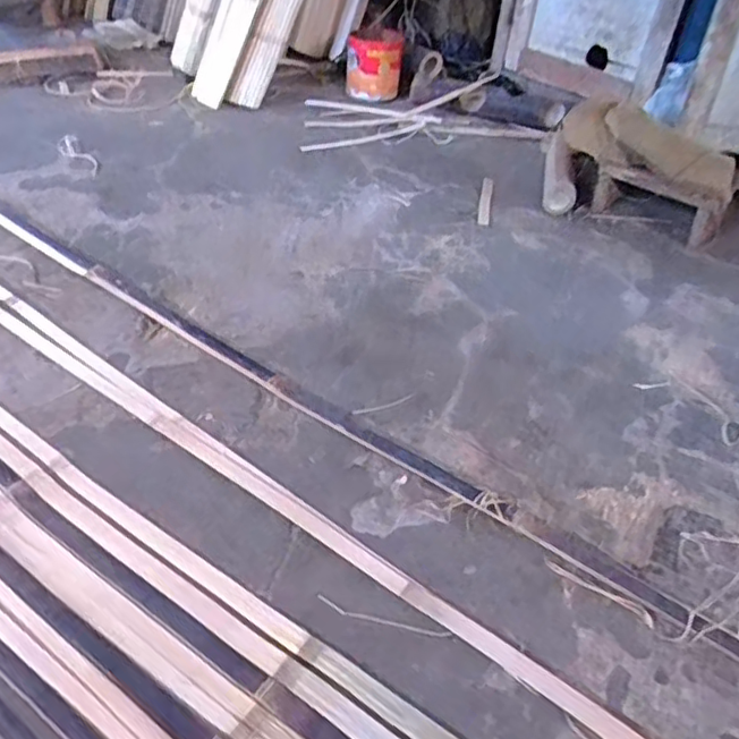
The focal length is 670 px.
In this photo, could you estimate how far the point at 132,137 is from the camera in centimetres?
155.6

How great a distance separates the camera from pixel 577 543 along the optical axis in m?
0.794

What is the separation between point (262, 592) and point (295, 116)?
1395 mm

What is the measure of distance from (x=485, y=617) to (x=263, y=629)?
0.769ft

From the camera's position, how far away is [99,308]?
1.079 meters

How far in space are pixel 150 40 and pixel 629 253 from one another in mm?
1597

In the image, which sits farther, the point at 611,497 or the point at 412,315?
the point at 412,315

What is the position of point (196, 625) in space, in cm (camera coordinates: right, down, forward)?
(-17.6, 26.0, 68.6)

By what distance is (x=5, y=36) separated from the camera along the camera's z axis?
2.037 meters

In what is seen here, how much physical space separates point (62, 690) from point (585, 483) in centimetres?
62.9

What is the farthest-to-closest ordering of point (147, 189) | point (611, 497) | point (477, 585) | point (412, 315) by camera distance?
1. point (147, 189)
2. point (412, 315)
3. point (611, 497)
4. point (477, 585)

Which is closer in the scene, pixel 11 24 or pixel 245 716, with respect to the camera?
pixel 245 716

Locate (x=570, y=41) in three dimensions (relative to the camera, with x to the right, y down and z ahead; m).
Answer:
(0.496, -0.809, 1.662)

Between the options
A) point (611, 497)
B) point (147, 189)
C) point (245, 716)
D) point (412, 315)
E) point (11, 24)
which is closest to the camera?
point (245, 716)

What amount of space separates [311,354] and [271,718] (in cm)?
54.2

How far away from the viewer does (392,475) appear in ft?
2.827

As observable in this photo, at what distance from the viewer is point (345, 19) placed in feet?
6.572

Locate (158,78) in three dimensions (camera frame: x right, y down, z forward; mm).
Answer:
(-571, -786, 1822)

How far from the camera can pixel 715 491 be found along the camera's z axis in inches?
34.47

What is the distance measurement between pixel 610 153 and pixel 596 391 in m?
0.611

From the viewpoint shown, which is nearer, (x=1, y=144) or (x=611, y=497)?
(x=611, y=497)

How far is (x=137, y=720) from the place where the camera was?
24.14 inches

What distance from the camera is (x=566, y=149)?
1.453 metres
